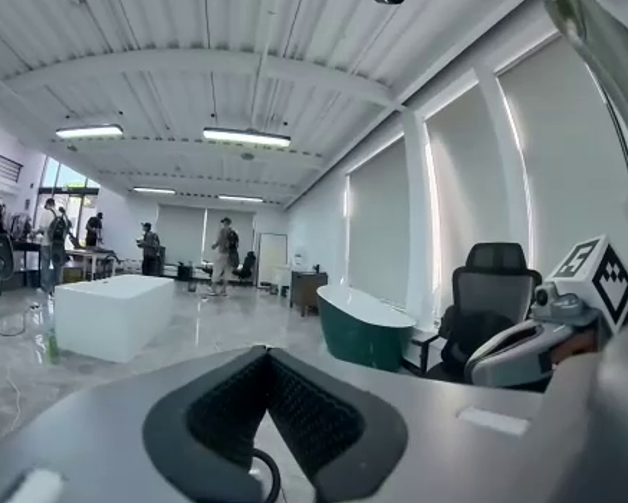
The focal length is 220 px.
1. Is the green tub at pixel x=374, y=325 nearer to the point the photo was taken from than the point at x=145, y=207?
Yes.
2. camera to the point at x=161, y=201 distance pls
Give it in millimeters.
Around 3872 mm.
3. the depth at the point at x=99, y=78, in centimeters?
Around 127.2 cm.
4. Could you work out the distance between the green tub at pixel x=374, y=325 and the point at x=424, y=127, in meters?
Around 2.126 m.
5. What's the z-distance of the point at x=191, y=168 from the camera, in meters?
Around 3.853 m.
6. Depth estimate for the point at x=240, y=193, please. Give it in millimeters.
Around 4356 mm.
